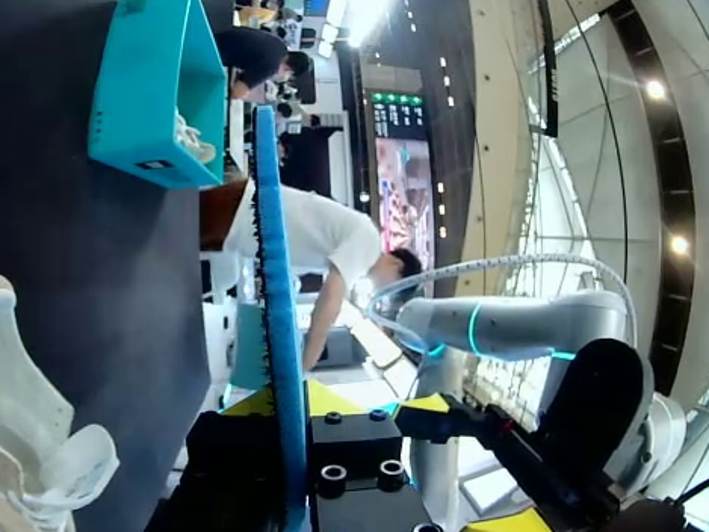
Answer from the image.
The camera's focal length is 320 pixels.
Which object has the greater depth, the point at 61,455 or the point at 564,186? Tell me briefly.
Farther: the point at 564,186
Calculate the distance from the point at 564,186 to the point at 61,455. Answer in a sentence.
I'd say 20.4 ft.
Is it the point at 76,154 or the point at 481,24 that's closer to the camera? Answer in a sentence.
The point at 76,154 is closer to the camera.
quick check: the point at 544,210 or the point at 52,124 closer to cam? Tell me briefly.
Looks like the point at 52,124.
What's the depth of the point at 511,49 in this frame? Tell me briefly.
Depth: 14.8 ft.
